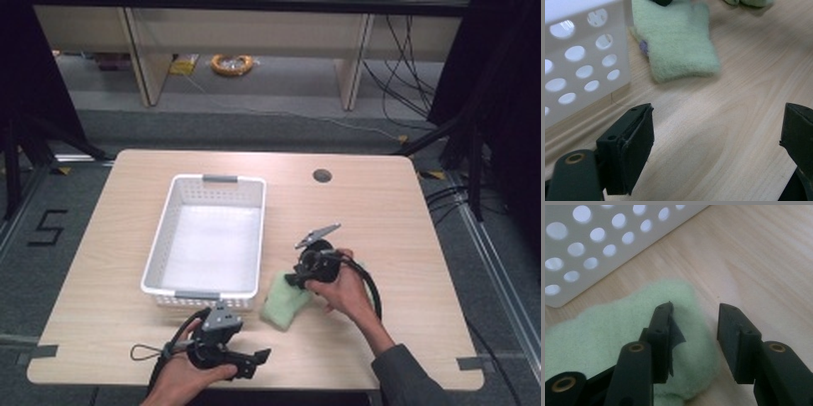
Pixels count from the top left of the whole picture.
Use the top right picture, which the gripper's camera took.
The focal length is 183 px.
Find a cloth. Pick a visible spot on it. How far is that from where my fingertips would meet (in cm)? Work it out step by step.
Where the fingertips would meet: pixel (719, 112), depth ≈ 11.4 cm
Cloth: pixel (677, 40), depth ≈ 15.7 cm
Ahead = object depth - fingertip depth = 15.7 - 11.4 = 4.3 cm
Right of the fingertips ≈ -3.2 cm
Down from the fingertips ≈ -6.0 cm
Straight-line distance = √(ahead² + right² + down²) = √(4.3² + (-3.2)² + (-6.0)²) = 8.0 cm
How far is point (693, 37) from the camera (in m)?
0.17
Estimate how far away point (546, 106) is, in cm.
10.1
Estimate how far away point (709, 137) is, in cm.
14.1
